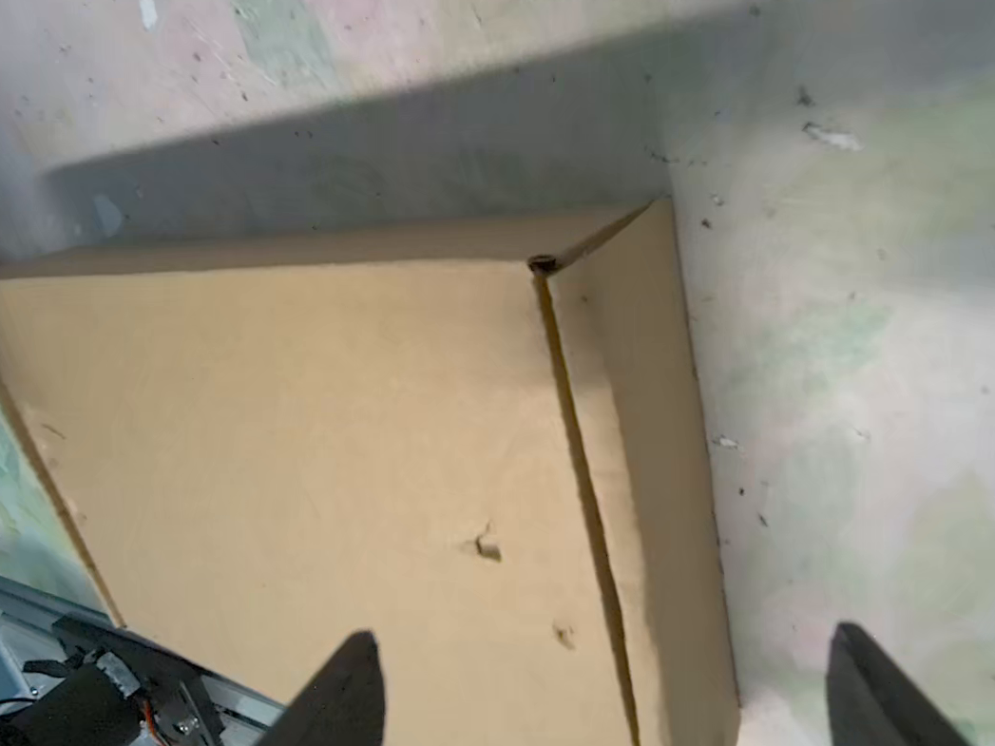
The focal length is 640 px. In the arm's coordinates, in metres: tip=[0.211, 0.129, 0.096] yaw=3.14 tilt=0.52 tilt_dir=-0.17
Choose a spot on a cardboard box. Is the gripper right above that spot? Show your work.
Cardboard box: at (380, 431)
Going straight down, the gripper lands at: (753, 389)
Gap right in the picture ≈ -0.074 m
Gap up in the picture ≈ -0.004 m
Picture right, in the arm's axes = (cos(yaw), sin(yaw)) = (cos(3.14), sin(3.14)) = (-1.000, 0.002)
Picture up, in the arm's axes = (-sin(yaw), cos(yaw)) = (-0.002, -1.000)
Move = gap right * picture right + gap up * picture up = -0.074 * (-1.000, 0.002) + (-0.004) * (-0.002, -1.000) = (0.074, 0.004) m
Target = tip + move = (0.211, 0.129) + (0.074, 0.004) = (0.285, 0.133) m
Length of the move = sqrt(0.074^2 + 0.004^2) = 0.074 m
Lined up (within 0.02 m)? 0.074 >= 0.02, so no
